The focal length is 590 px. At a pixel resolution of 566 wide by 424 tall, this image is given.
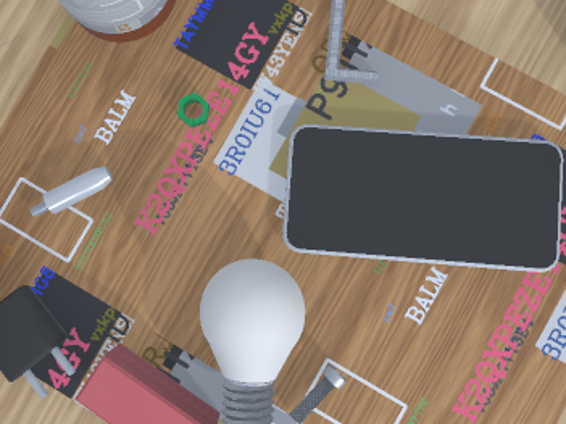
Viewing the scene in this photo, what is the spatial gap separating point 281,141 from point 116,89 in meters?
0.097

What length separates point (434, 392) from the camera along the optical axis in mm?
324

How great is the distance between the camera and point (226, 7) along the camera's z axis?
0.329 m

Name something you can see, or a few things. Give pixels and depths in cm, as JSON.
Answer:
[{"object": "plug", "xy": [73, 191], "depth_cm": 31.0}, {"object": "nut", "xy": [186, 103], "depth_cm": 32.1}, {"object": "bulb", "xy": [250, 339], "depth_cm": 27.2}, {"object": "bolt", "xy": [318, 394], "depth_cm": 31.2}, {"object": "charger", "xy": [21, 336], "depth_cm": 30.3}, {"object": "block", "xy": [150, 408], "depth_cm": 28.3}]

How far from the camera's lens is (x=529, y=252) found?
0.320 meters

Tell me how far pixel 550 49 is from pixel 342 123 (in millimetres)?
119

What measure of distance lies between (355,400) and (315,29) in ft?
0.663

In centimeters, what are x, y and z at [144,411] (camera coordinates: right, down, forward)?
(-6.6, 9.5, 28.3)

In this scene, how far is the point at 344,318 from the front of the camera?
32.4cm

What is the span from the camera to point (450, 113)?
33.0 centimetres

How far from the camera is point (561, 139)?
331mm

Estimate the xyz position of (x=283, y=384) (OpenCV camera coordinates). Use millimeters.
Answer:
(0, 92, 322)

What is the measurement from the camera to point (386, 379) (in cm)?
32.3

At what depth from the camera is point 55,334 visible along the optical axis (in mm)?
306
